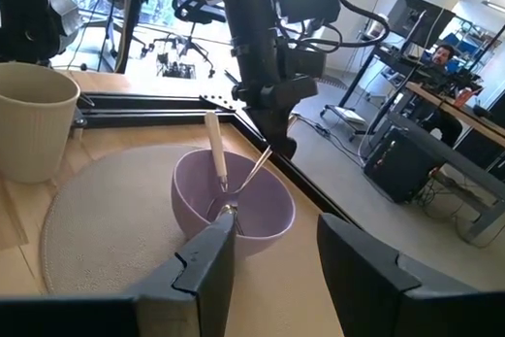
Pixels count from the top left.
With the camera held level facing north, which way from centre lies the ribbed cup, east or west?
Answer: West
Seen from the wrist camera, if the arm fetches the ribbed cup and brings it back to the gripper's starting point, is the trip back a move to the left?
Answer: No
